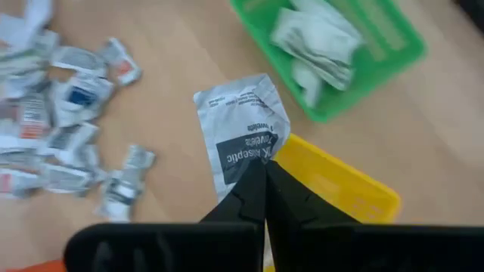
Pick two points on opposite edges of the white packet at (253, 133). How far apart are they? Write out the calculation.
Physical size ≈ 3.9 cm
Endpoints: (206, 145), (289, 125)
Size in the image = √((289 - 206)² + (145 - 125)²) = 85 px
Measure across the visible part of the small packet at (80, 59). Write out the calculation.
Physical size ≈ 2.6 cm
Endpoints: (77, 71), (83, 49)
Size in the image = √((83 - 77)² + (71 - 49)²) = 23 px
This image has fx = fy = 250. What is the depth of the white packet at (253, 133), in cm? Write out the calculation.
Distance from the camera = focal length · physical size / size in the image = 250 · 3.9 / 85 = 11.5 cm
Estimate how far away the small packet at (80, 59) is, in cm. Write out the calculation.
Distance from the camera = focal length · physical size / size in the image = 250 · 2.6 / 23 = 28.3 cm
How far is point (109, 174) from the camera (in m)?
0.269
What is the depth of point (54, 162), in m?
0.271
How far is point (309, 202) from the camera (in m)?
0.069
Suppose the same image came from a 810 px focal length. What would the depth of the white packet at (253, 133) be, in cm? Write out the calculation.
Distance from the camera = focal length · physical size / size in the image = 810 · 3.9 / 85 = 37.2 cm
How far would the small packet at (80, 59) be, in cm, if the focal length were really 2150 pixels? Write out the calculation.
Distance from the camera = focal length · physical size / size in the image = 2150 · 2.6 / 23 = 243.0 cm
